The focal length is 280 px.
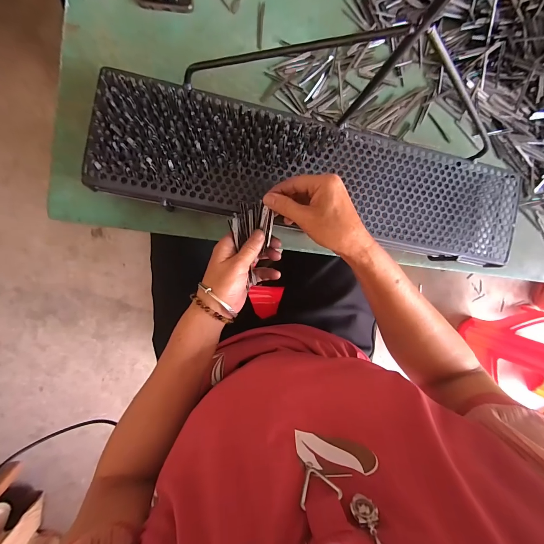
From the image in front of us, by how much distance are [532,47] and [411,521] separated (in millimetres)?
665

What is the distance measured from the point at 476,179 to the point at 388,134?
0.500ft

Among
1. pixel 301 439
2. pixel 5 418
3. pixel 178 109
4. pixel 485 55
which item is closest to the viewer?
pixel 301 439

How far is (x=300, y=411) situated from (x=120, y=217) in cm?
35.6

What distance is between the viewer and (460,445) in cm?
21.7

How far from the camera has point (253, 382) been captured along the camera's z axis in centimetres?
28.3

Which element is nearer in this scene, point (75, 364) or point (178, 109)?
point (178, 109)

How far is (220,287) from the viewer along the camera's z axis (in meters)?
0.313

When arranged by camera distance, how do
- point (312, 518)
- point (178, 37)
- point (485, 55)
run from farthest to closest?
point (485, 55) → point (178, 37) → point (312, 518)

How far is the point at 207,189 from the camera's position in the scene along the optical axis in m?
0.355

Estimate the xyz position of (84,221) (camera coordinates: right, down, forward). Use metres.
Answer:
(-0.266, -0.072, 0.395)

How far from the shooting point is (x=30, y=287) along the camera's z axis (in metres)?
0.944

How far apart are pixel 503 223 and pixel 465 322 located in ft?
3.127

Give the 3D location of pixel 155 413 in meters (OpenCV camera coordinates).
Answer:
(-0.124, 0.150, 0.296)

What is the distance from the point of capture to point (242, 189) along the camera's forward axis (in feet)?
1.198

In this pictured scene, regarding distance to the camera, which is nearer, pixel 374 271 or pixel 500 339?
pixel 374 271

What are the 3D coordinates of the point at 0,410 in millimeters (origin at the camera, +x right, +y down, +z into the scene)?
(-944, 482, 971)

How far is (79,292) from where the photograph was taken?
3.189ft

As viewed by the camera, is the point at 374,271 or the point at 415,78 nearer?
the point at 374,271

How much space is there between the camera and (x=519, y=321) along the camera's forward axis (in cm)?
108.2

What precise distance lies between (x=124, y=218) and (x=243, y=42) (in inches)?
12.53

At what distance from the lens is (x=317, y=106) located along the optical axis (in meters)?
0.437

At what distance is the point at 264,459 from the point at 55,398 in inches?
45.55
